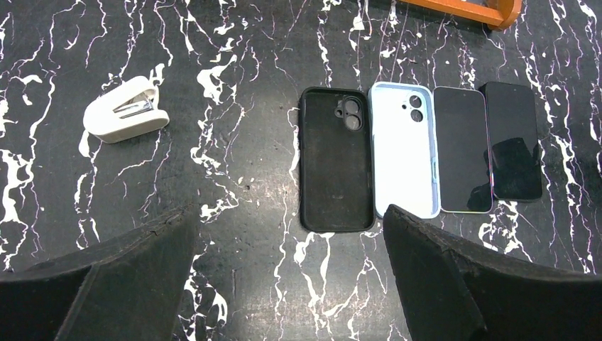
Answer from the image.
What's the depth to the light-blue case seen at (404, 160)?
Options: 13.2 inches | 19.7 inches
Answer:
13.2 inches
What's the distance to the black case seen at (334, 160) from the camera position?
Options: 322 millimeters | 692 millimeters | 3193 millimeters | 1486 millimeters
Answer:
322 millimeters
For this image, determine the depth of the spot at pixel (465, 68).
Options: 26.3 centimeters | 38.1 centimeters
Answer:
38.1 centimeters
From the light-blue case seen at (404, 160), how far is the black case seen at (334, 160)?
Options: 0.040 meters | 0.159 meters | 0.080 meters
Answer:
0.080 meters
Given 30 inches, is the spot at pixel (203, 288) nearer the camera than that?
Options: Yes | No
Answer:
Yes
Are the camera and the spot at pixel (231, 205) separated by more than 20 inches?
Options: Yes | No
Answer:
No
